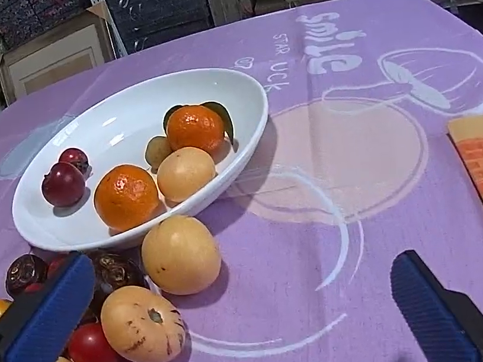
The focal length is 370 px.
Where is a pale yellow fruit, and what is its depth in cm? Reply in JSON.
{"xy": [179, 251], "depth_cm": 18.9}
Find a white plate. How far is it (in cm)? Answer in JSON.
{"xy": [117, 131], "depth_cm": 40.0}
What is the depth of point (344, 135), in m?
0.29
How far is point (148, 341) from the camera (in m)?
0.15
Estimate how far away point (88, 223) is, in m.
0.28
